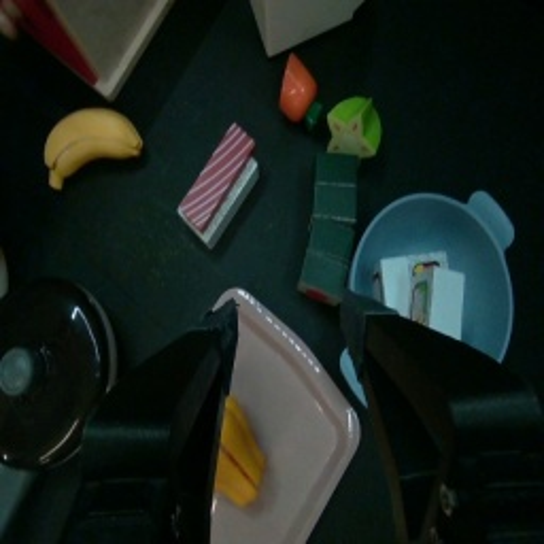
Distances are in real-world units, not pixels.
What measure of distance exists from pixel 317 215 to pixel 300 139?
0.084 m

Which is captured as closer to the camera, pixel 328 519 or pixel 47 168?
pixel 328 519

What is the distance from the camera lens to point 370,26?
0.351 metres

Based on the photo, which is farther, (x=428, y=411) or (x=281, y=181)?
(x=281, y=181)

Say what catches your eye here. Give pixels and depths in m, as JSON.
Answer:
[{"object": "yellow pepper", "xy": [241, 451], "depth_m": 0.254}, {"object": "blue bowl", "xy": [430, 226], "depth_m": 0.279}, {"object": "pink tray", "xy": [298, 362], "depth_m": 0.287}]

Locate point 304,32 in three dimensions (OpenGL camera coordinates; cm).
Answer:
(3.2, 18.0, -33.5)

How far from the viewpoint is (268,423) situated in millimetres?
291

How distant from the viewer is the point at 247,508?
0.281 m

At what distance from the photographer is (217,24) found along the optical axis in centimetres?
35.7

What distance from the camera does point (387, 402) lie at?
0.373 ft

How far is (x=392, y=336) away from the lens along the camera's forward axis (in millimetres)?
100

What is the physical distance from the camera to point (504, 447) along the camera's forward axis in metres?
0.071

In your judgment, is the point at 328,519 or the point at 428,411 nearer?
the point at 428,411

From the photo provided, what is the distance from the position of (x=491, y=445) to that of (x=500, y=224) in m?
0.235

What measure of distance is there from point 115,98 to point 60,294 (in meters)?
0.166

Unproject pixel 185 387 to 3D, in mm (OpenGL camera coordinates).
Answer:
(-21, -21, -81)

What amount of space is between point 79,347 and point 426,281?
276 millimetres

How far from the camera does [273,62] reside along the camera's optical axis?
0.347 m
